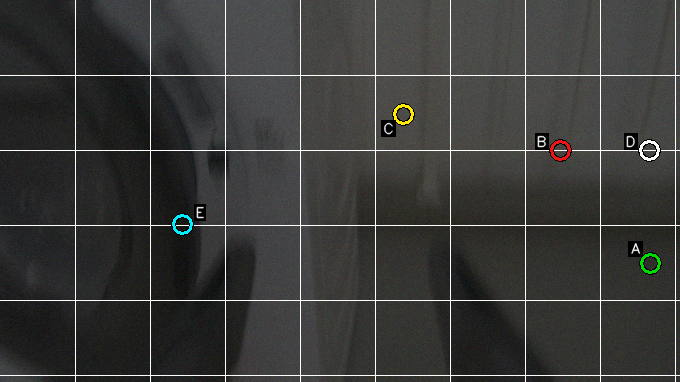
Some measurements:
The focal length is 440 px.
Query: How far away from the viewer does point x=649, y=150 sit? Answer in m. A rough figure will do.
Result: Roughly 1.3 m.
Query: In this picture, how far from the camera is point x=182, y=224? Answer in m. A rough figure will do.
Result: Roughly 0.4 m.
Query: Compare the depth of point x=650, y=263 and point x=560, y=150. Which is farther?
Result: Point x=560, y=150.
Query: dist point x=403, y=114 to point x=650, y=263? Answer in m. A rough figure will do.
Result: Roughly 0.8 m.
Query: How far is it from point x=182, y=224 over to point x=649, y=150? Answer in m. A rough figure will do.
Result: Roughly 1.4 m.
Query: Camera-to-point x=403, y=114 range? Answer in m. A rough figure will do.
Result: Roughly 1.5 m.
